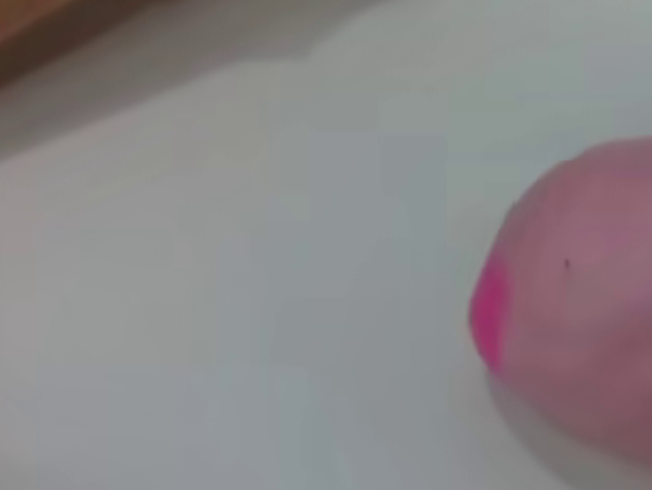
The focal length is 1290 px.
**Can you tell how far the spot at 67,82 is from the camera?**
Depth: 341 mm.

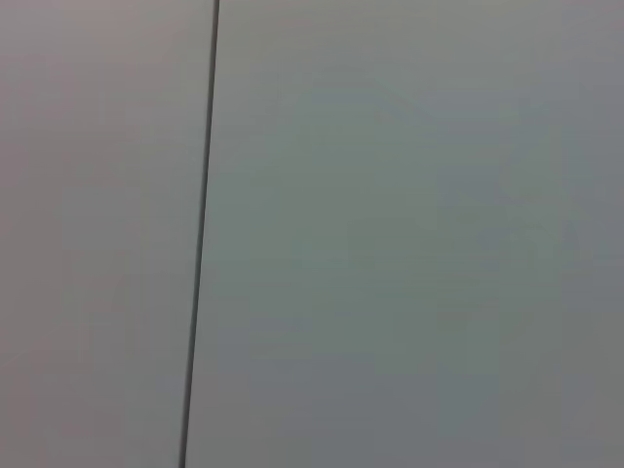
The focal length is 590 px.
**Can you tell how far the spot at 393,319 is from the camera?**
Depth: 346 mm.

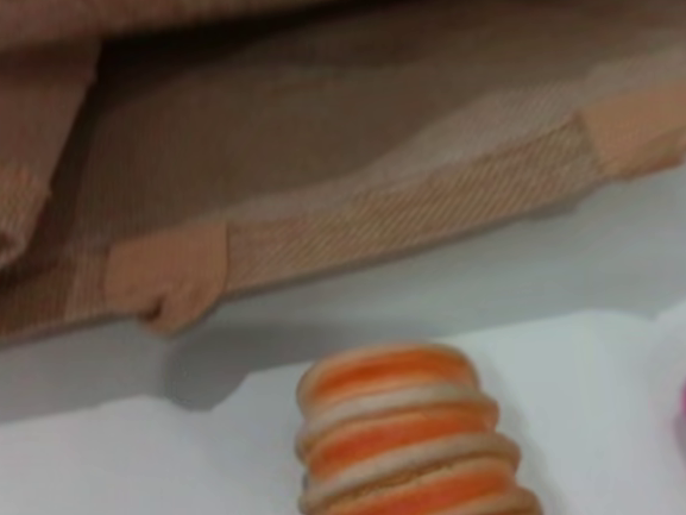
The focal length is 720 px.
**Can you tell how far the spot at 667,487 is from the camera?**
Depth: 213 mm.

